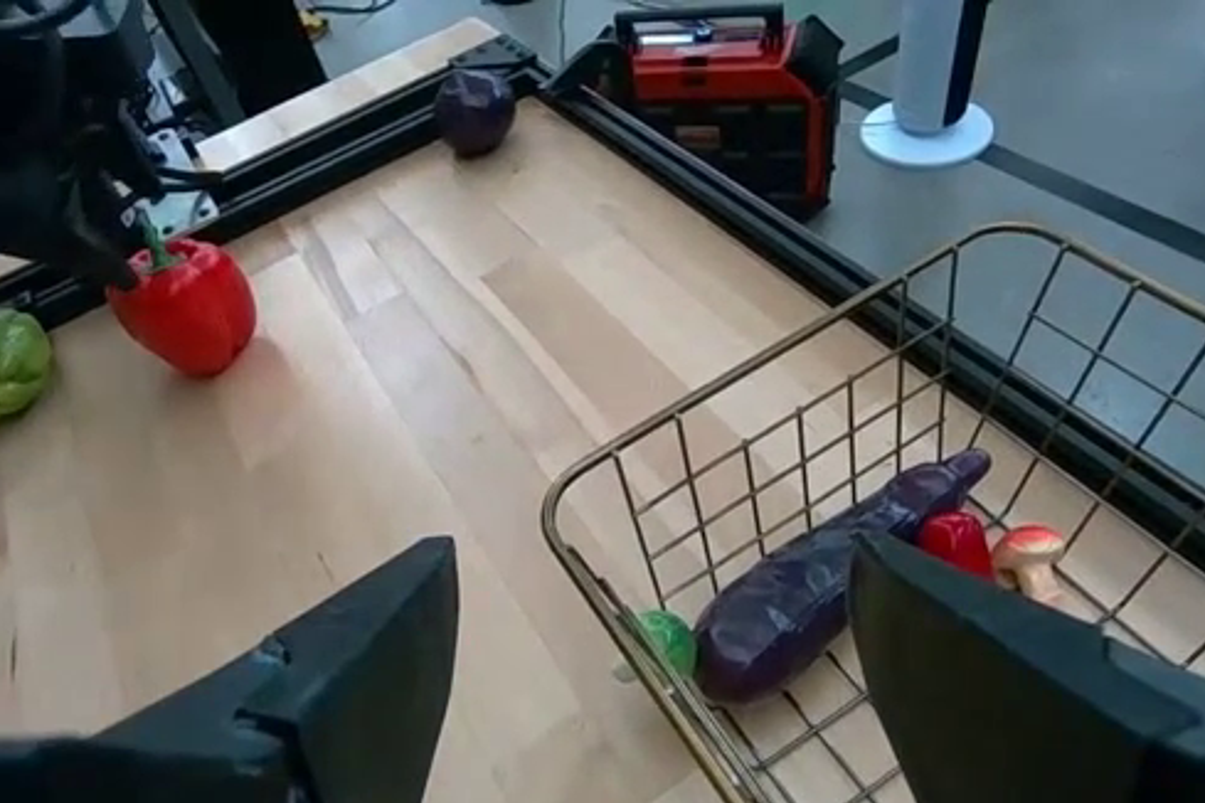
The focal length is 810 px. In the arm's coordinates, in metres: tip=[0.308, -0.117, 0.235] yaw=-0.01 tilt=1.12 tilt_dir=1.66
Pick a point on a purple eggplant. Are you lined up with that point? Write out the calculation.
Purple eggplant: pixel (770, 624)
Going straight down, the gripper lands: below the image
Gap right in the image ≈ 0.028 m
Gap up in the image ≈ 0.099 m
Image right, in the arm's axes = (cos(yaw), sin(yaw)) = (cos(-0.01), sin(-0.01)) = (1.000, -0.010)
Image up, in the arm's axes = (-sin(yaw), cos(yaw)) = (0.010, 1.000)
Move = gap right × image right + gap up × image up = 0.028 × (1.000, -0.010) + 0.099 × (0.010, 1.000) = (0.029, 0.099) m
New position = tip + move = (0.308, -0.117) + (0.029, 0.099) = (0.337, -0.018) m
Length of the move = √(0.029² + 0.099²) = 0.103 m
Lined up (within 0.02 m)? 0.103 ≥ 0.02, so no
